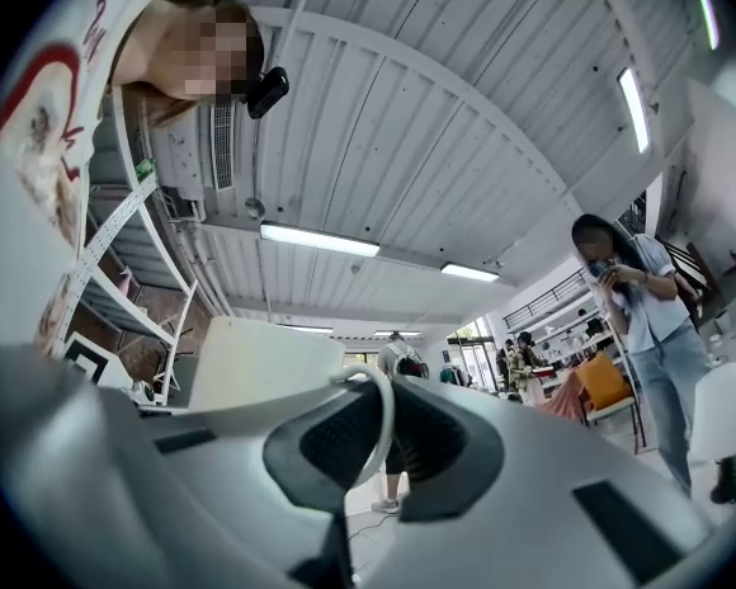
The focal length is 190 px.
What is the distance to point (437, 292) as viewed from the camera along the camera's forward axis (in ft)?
12.289

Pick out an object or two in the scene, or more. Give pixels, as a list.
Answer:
- handle (387, 416)

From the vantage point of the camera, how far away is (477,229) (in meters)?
2.312

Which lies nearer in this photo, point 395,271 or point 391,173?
point 391,173

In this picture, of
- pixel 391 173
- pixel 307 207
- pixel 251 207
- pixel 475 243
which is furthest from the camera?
pixel 475 243

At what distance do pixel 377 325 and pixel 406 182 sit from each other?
376.8 cm

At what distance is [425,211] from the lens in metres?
2.059

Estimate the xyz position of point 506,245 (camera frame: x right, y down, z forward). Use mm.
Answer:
(2267, -783, 2612)

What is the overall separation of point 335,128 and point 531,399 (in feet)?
12.356

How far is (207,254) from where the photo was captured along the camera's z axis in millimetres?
2365

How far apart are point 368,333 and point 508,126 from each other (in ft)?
16.880

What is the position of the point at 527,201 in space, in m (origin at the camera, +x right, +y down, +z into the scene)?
(2.088, -1.218, 1.867)

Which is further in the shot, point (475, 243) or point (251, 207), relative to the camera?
point (475, 243)

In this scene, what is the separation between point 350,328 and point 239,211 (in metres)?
3.682

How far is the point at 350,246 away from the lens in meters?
1.965

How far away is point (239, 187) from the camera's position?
1.628 m

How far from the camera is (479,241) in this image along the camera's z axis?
8.285 ft

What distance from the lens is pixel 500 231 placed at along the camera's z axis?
7.713ft
